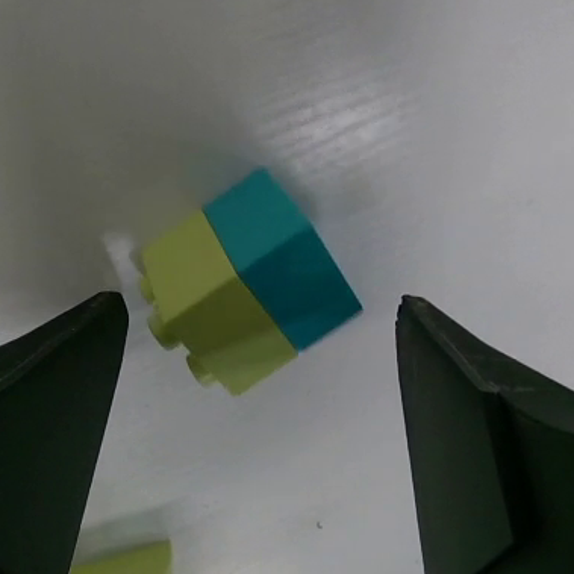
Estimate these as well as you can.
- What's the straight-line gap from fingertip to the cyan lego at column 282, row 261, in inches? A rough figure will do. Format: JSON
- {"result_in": 1}
